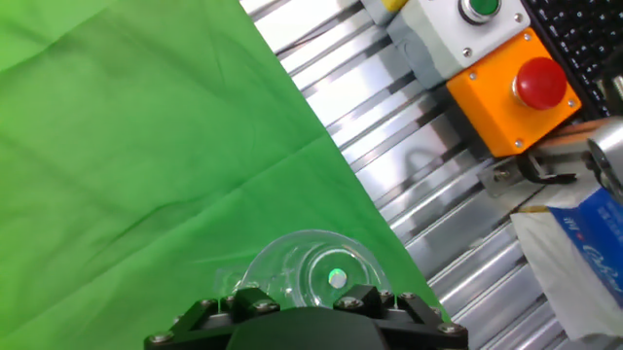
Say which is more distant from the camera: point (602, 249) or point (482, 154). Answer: point (482, 154)
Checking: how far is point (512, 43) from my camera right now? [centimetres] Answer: 34.6
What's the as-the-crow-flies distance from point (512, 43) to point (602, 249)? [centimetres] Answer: 17.3
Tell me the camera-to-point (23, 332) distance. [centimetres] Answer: 34.2
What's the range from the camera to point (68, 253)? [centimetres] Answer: 35.0
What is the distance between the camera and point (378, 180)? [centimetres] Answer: 39.3
